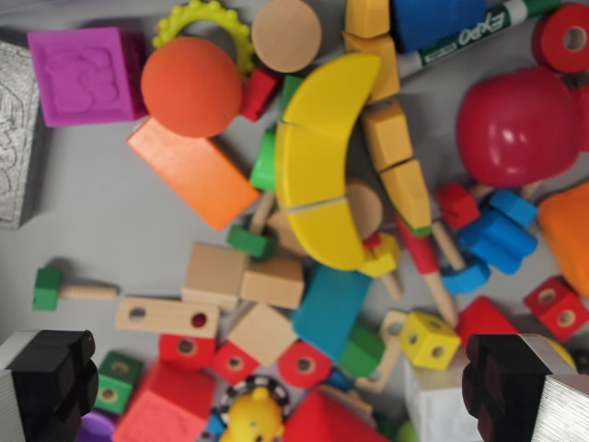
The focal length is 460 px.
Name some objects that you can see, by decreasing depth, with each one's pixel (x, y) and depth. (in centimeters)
- wooden strip with holes: [376, 384], 41.5 cm
- yellow toy bear: [256, 416], 38.9 cm
- wooden strip with holes: [134, 313], 38.8 cm
- orange rectangular block: [172, 403], 35.9 cm
- teal rectangular block: [329, 309], 35.4 cm
- orange rectangular block: [196, 169], 33.3 cm
- round wooden block: [366, 207], 32.2 cm
- green Expo marker: [509, 14], 31.5 cm
- orange rectangular block: [388, 143], 30.8 cm
- orange rectangular block: [387, 84], 29.6 cm
- round wooden block: [287, 34], 28.5 cm
- red toy apple: [520, 128], 28.4 cm
- purple square block: [86, 75], 28.2 cm
- orange ball: [190, 86], 26.8 cm

